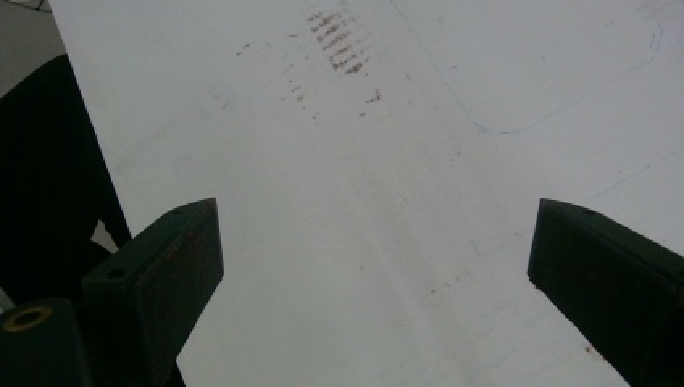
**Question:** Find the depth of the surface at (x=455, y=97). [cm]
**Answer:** 29.4

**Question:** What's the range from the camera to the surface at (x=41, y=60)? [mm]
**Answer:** 1152

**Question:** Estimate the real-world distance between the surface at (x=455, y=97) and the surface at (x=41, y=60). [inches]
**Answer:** 56.4

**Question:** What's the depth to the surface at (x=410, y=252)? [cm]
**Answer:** 27.2

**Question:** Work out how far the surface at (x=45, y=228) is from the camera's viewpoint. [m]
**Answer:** 0.435

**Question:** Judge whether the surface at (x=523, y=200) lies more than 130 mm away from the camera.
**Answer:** yes

